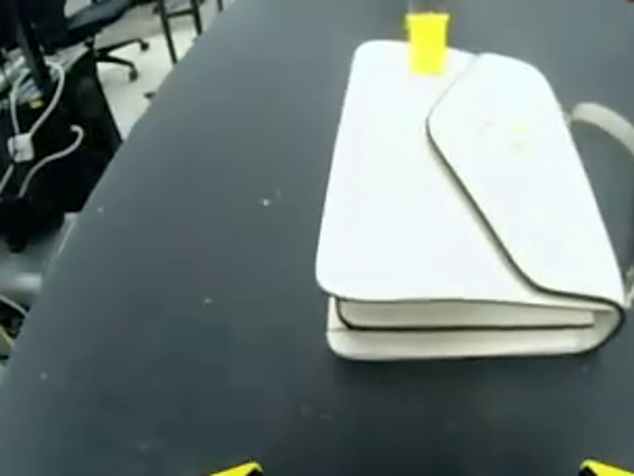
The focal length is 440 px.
Operator: What's the distance to the strap located at x=628, y=138 from the camera position? Report lengths in millimeters. Tell me briefly.
Robot: The strap located at x=628, y=138 sits about 293 millimeters away.
Operator: Please report the distance between the lens and the bag located at x=441, y=198. Report lengths in millimeters. Tell me briefly.
Robot: About 183 millimeters from the camera.
Operator: I need to know which of the point at x=558, y=134 and the point at x=204, y=113 is farther from the camera. Tell me briefly.
Robot: The point at x=204, y=113.
